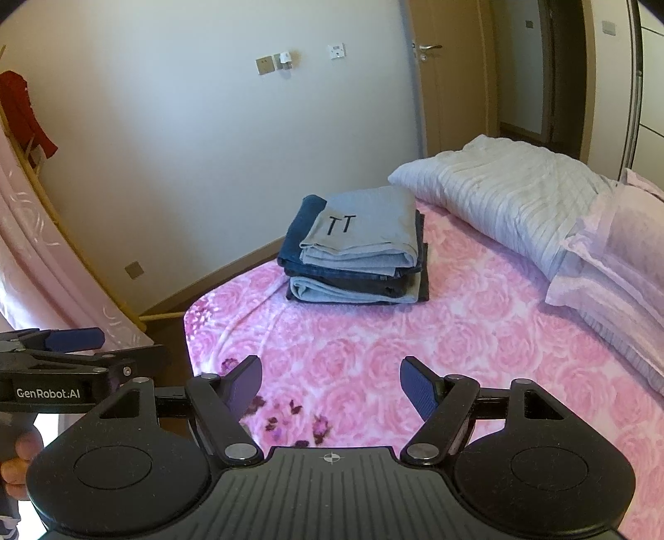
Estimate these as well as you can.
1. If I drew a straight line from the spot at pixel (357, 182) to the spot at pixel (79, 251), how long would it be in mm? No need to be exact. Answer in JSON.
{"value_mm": 1496}
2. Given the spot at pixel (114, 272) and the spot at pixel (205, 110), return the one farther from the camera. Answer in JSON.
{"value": "spot at pixel (114, 272)"}
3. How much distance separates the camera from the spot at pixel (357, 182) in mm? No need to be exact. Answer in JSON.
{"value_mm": 1663}
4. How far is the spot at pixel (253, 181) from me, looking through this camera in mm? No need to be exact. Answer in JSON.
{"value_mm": 1397}
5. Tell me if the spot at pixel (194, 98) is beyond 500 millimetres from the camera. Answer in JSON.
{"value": true}
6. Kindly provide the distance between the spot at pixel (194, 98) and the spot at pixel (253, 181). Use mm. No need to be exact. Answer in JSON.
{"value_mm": 505}
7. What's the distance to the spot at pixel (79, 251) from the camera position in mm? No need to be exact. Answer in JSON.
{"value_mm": 1067}
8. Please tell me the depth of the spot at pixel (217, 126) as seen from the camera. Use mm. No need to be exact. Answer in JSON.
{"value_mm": 1169}
